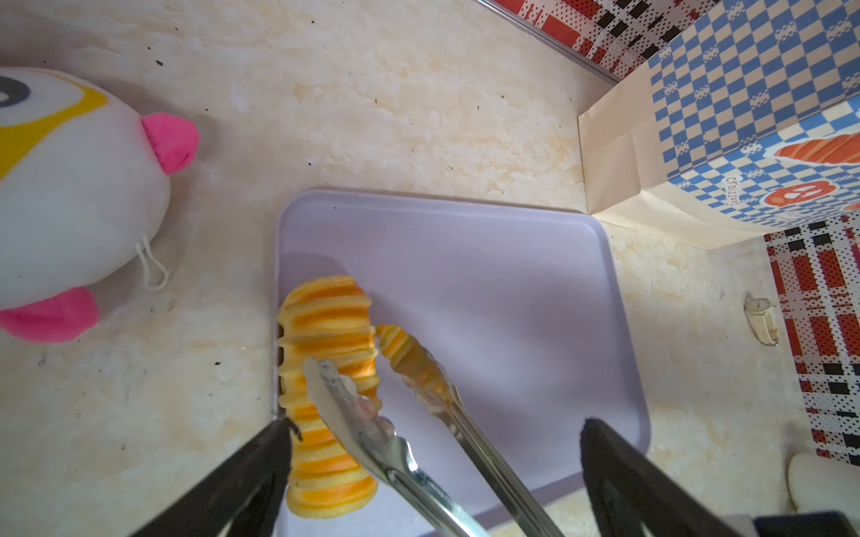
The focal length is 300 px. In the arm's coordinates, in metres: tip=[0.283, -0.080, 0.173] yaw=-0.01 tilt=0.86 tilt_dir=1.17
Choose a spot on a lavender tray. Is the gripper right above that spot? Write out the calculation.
Lavender tray: pixel (512, 287)
Going straight down, the gripper lands at: (348, 398)
Error right in the picture ~ 0.160 m
Error up in the picture ~ 0.098 m
Picture right, in the arm's axes = (cos(yaw), sin(yaw)) = (cos(-0.01), sin(-0.01)) = (1.000, -0.010)
Picture up, in the arm's axes = (-sin(yaw), cos(yaw)) = (0.010, 1.000)
Move = error right * picture right + error up * picture up = 0.160 * (1.000, -0.010) + 0.098 * (0.010, 1.000) = (0.161, 0.096) m
Goal = tip + move = (0.283, -0.080) + (0.161, 0.096) = (0.444, 0.016) m
Length of the move = sqrt(0.161**2 + 0.096**2) = 0.187 m
Lined up (within 0.02 m)? 0.187 >= 0.02, so no
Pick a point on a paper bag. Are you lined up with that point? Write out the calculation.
Paper bag: pixel (745, 139)
Going straight down, the gripper lands at: (348, 398)
Error right in the picture ~ 0.296 m
Error up in the picture ~ 0.199 m
Picture right, in the arm's axes = (cos(yaw), sin(yaw)) = (cos(-0.01), sin(-0.01)) = (1.000, -0.010)
Picture up, in the arm's axes = (-sin(yaw), cos(yaw)) = (0.010, 1.000)
Move = error right * picture right + error up * picture up = 0.296 * (1.000, -0.010) + 0.199 * (0.010, 1.000) = (0.298, 0.196) m
Goal = tip + move = (0.283, -0.080) + (0.298, 0.196) = (0.581, 0.116) m
Length of the move = sqrt(0.298**2 + 0.196**2) = 0.357 m
Lined up (within 0.02 m)? 0.357 >= 0.02, so no
